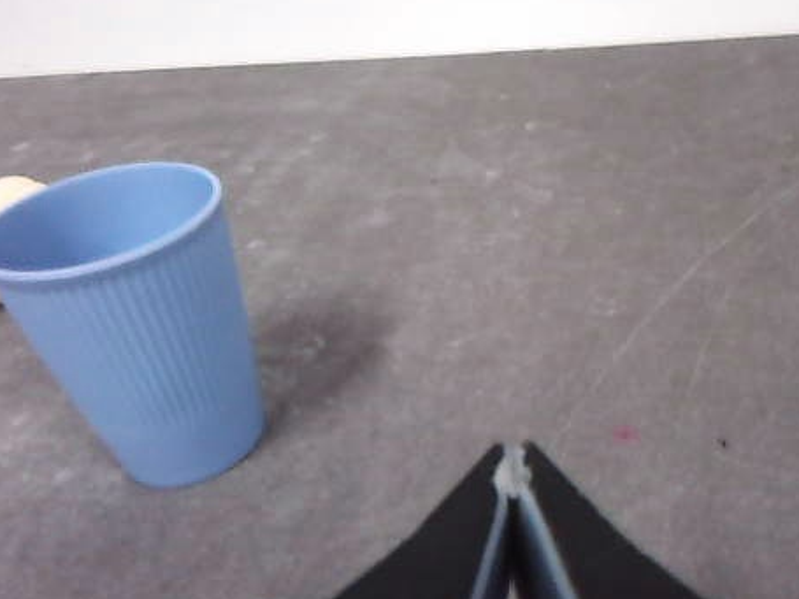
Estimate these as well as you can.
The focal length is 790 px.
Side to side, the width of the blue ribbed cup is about 7.2 cm.
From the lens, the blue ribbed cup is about 24.5 cm away.
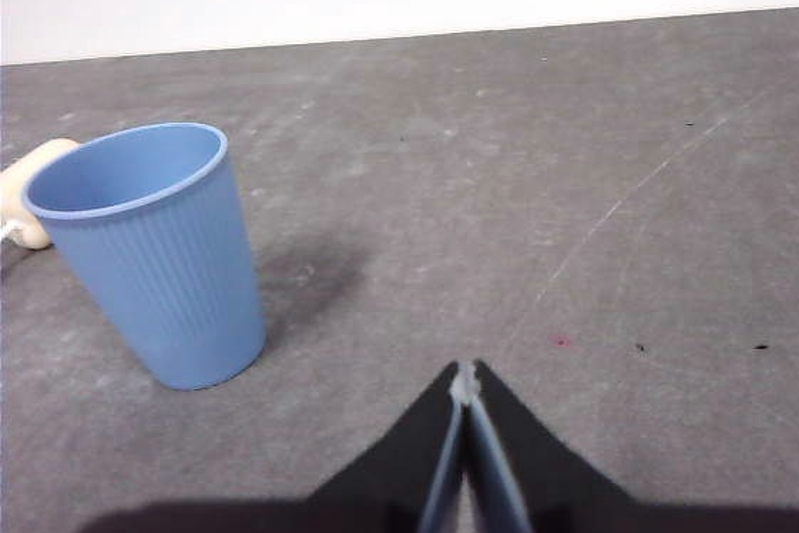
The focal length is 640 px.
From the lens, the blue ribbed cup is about 24.3 cm away.
